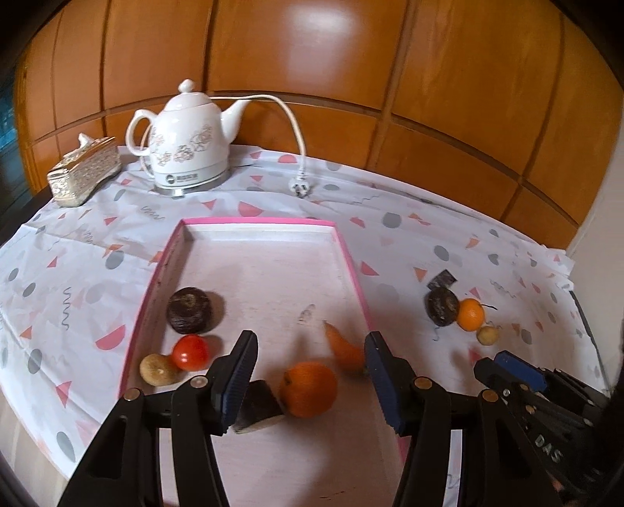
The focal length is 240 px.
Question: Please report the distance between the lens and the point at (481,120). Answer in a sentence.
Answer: The point at (481,120) lies at roughly 0.33 m from the camera.

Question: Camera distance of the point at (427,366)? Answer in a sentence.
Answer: The point at (427,366) lies at roughly 0.20 m from the camera.

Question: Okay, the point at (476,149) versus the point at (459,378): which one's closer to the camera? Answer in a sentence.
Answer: From the camera's viewpoint, the closer of the point at (476,149) and the point at (459,378) is the point at (459,378).

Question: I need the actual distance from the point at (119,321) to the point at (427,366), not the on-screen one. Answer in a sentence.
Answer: The distance separating the point at (119,321) and the point at (427,366) is roughly 0.30 m.

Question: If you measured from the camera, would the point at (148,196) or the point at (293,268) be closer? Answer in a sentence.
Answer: Out of the point at (148,196) and the point at (293,268), closest to the camera is the point at (293,268).

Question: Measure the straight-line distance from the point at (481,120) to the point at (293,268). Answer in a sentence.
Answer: The point at (293,268) lies at a distance from the point at (481,120) of about 0.50 m.

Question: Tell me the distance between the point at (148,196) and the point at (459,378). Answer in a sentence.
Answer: The direct distance between the point at (148,196) and the point at (459,378) works out to 0.52 m.

